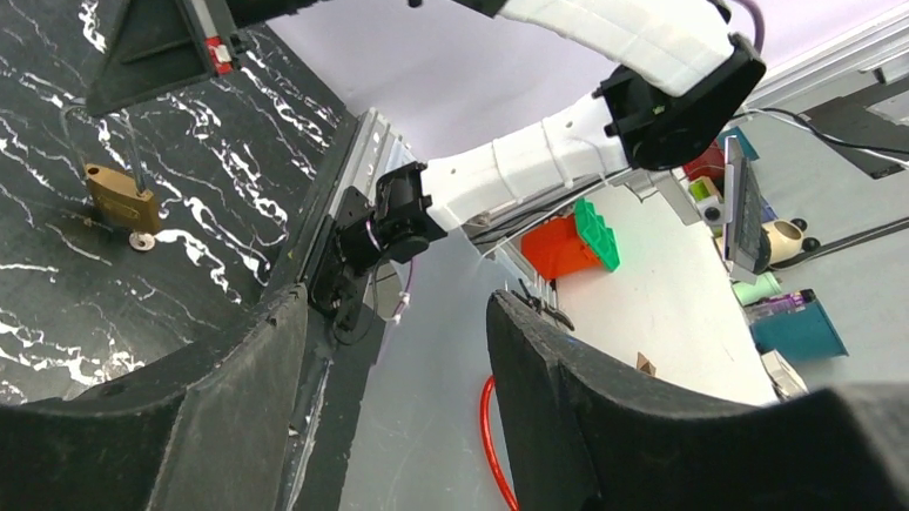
<question>Which side of the fingers is the padlock at (126, 202) on, and how far over in m? No need to be exact. Positive means right.</question>
<answer>-0.21</answer>
<question>If the hand keeps moving straight where it points, how far until the fingertips are level with the padlock at (126, 202) in m? No need to be exact.</question>
<answer>0.18</answer>
